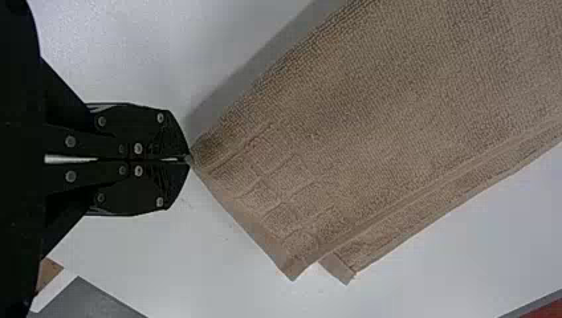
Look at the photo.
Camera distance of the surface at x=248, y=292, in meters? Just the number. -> 0.28
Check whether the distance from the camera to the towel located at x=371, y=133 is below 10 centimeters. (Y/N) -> N
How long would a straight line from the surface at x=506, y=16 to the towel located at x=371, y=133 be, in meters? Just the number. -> 0.10
